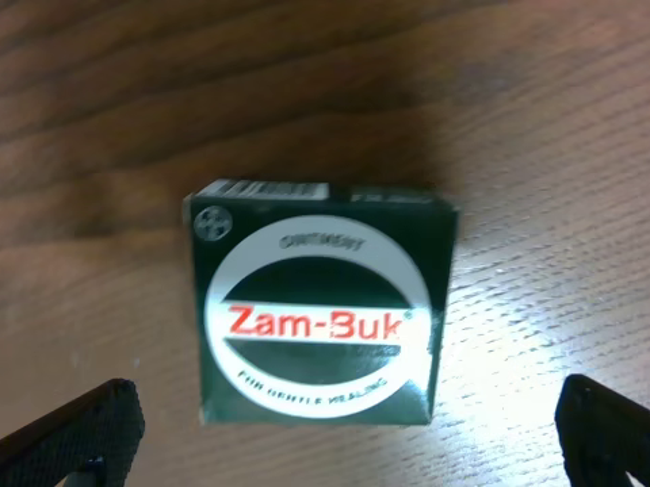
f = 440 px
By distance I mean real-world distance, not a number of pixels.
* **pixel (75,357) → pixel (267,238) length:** 9 centimeters.
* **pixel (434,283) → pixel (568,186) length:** 5 centimeters.
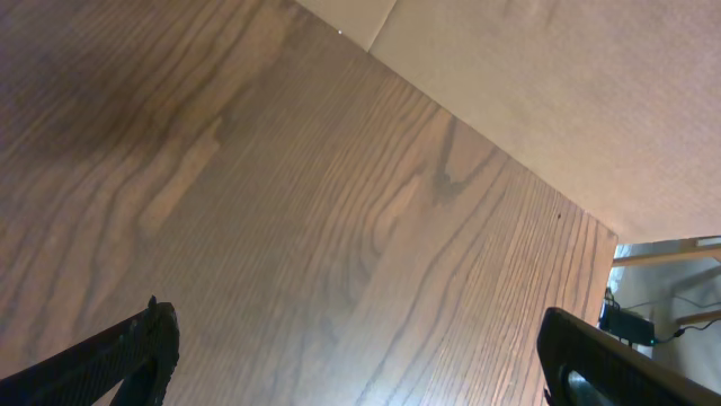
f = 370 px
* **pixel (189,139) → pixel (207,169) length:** 3 centimeters.
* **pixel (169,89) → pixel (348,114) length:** 17 centimeters.
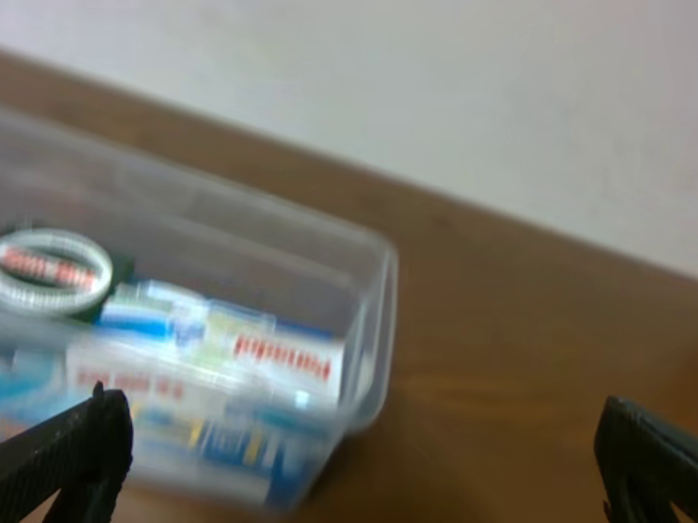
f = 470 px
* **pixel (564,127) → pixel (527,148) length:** 5 centimeters.
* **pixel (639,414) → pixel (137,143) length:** 50 centimeters.
